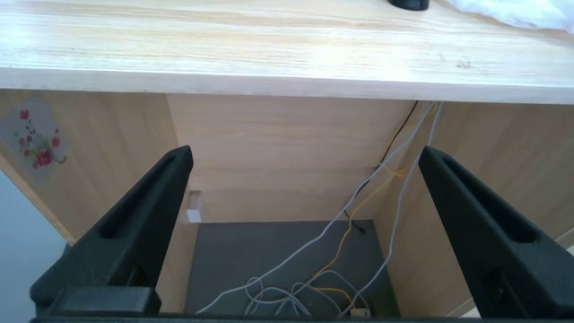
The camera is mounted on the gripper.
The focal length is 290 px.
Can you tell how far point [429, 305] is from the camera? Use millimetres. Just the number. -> 894
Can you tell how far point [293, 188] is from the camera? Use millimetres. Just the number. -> 1072
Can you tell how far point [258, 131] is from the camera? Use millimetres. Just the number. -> 865
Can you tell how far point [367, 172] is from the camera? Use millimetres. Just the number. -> 1039
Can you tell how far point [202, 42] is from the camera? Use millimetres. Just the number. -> 249
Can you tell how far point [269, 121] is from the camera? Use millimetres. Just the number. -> 843
